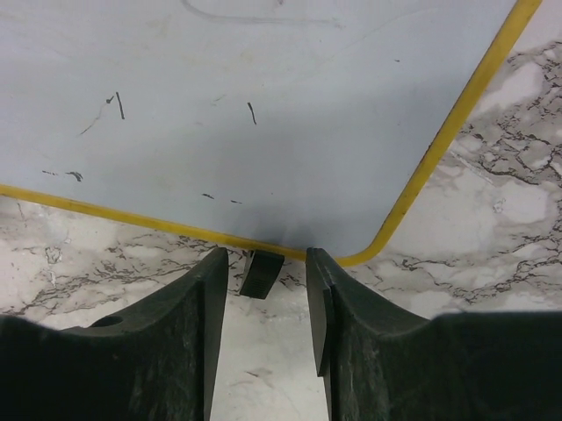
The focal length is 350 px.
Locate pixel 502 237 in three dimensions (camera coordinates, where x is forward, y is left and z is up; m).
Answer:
(0.195, -0.125, -0.014)

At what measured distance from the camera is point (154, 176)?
13.3 cm

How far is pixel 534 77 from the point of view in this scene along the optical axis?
7.29 inches

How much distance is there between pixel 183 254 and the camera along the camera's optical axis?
0.589ft

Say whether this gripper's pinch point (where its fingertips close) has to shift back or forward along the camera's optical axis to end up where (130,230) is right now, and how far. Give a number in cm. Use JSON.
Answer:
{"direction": "forward", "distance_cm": 2.6}

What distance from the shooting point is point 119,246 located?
0.18 meters

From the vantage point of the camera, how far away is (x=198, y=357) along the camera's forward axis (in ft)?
0.31

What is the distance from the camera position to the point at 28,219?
0.557 feet

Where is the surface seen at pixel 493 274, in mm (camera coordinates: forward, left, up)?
(198, -122, -36)

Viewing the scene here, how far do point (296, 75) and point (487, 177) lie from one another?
13.8 cm

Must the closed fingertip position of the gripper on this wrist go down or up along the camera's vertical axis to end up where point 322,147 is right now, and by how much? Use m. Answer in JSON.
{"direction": "up", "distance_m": 0.041}

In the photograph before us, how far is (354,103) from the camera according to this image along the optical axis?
11.3 centimetres

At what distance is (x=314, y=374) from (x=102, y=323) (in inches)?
5.93

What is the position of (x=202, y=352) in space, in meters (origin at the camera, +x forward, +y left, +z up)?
(0.099, 0.023, -0.040)

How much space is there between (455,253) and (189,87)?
0.17 m

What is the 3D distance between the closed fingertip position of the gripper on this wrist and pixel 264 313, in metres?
0.05

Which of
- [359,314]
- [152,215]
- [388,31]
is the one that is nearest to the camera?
[359,314]

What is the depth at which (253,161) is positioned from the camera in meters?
0.13

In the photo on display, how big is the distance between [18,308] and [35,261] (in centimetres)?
2.6

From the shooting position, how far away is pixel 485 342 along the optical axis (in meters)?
0.03

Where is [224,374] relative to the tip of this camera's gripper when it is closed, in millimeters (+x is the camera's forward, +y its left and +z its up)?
(41, 25, -72)

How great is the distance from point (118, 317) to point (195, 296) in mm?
22

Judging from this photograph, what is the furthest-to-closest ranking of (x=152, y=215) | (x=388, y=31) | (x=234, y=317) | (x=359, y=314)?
1. (x=234, y=317)
2. (x=152, y=215)
3. (x=388, y=31)
4. (x=359, y=314)

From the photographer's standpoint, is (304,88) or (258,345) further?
(258,345)

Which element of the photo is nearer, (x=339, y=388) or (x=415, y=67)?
(x=339, y=388)

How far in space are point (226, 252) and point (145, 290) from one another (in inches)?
2.51

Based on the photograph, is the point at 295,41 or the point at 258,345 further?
the point at 258,345
